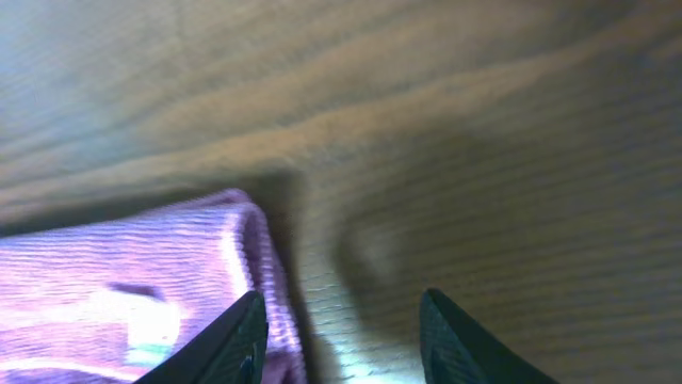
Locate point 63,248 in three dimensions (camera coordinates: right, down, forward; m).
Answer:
(-0.107, 0.022, 0.134)

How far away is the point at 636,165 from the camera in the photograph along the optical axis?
0.098 meters

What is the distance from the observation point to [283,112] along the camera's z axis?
14.2 centimetres

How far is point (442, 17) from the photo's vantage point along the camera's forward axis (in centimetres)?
12.5

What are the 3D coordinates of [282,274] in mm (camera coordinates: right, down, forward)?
(-20, 31, 129)

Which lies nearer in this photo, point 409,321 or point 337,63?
point 409,321

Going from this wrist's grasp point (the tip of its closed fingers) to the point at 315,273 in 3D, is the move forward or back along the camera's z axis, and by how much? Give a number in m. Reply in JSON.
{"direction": "forward", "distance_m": 0.033}

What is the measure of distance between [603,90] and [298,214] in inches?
4.24

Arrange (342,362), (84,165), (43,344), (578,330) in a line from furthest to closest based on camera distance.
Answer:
(84,165) → (43,344) → (342,362) → (578,330)

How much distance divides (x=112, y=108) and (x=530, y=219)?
19.9 centimetres

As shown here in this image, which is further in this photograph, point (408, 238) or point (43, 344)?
point (43, 344)

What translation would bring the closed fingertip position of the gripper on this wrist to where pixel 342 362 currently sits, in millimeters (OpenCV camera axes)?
(2, 25, 25)

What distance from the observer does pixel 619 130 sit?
0.331 ft

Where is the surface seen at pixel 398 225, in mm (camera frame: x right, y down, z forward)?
(21, 12, 120)

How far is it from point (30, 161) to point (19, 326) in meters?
0.098

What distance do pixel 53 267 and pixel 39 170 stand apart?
91 mm

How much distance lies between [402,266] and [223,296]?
0.063 meters

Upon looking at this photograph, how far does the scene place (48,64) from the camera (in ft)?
0.675

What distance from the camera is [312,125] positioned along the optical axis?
137mm

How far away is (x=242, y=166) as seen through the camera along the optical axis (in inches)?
5.74

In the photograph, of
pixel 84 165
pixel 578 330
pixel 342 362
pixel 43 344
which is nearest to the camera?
pixel 578 330

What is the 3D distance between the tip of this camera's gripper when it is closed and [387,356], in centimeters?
3.3

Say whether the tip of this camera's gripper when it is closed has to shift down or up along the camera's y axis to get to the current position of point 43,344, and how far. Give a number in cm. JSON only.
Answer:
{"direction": "down", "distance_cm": 3.2}

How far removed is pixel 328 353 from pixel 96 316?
97mm

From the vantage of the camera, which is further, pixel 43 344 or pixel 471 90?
pixel 43 344

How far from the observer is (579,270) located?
0.100m

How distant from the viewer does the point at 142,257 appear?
0.410 ft
